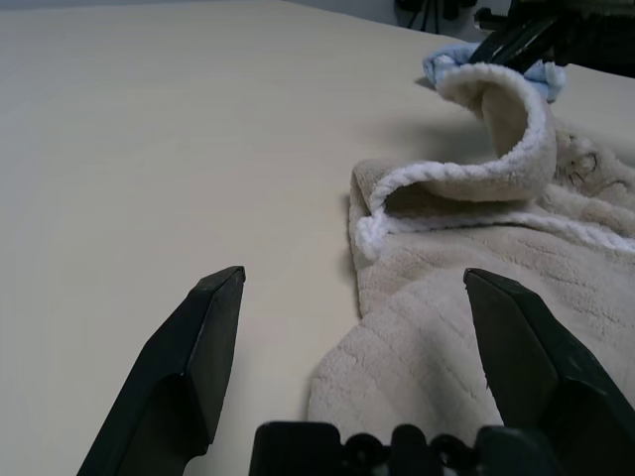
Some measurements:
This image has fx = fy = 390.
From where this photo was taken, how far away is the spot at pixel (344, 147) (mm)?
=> 335 mm
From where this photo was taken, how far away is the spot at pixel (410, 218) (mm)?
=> 226 mm
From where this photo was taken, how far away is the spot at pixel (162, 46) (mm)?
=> 552 mm
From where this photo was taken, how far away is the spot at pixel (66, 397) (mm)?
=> 147 mm
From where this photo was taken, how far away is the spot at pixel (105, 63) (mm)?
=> 466 mm
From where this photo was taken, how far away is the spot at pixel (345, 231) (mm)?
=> 237 mm
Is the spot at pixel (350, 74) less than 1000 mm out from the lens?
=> yes
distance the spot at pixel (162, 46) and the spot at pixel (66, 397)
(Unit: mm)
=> 545 mm
